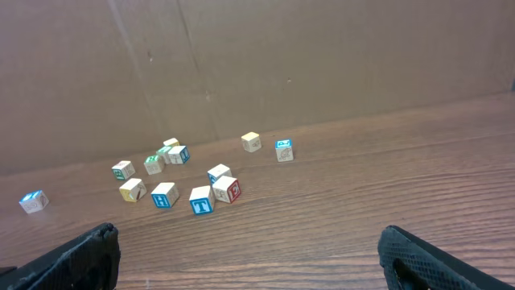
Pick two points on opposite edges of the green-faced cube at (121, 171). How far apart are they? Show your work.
Real span ≈ 4.2 cm
Edge pixels: (115, 176), (131, 164)
Span in pixels = √((131 - 115)² + (176 - 164)²) = 20 px
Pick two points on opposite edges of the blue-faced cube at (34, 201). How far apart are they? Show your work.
Real span ≈ 3.9 cm
Edge pixels: (31, 192), (37, 210)
Span in pixels = √((37 - 31)² + (210 - 192)²) = 19 px
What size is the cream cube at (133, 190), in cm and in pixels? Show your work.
Real span ≈ 4.1 cm
Edge pixels: (127, 181), (139, 199)
Span in pixels = √((139 - 127)² + (199 - 181)²) = 22 px
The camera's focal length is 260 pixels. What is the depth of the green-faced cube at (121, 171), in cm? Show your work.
Depth = focal length × real span / span in pixels = 260 × 4.2 / 20 = 54.6 cm
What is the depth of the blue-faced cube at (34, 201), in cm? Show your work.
Depth = focal length × real span / span in pixels = 260 × 3.9 / 19 = 53.4 cm
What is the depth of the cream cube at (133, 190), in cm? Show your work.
Depth = focal length × real span / span in pixels = 260 × 4.1 / 22 = 48.5 cm
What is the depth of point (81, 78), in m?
0.62
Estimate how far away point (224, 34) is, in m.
0.55
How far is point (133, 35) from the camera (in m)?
0.56
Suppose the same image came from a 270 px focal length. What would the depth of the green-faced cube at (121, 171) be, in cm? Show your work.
Depth = focal length × real span / span in pixels = 270 × 4.2 / 20 = 56.7 cm
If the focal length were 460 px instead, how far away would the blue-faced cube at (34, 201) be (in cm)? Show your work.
Depth = focal length × real span / span in pixels = 460 × 3.9 / 19 = 94.4 cm
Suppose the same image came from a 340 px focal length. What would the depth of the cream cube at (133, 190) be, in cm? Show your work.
Depth = focal length × real span / span in pixels = 340 × 4.1 / 22 = 63.4 cm
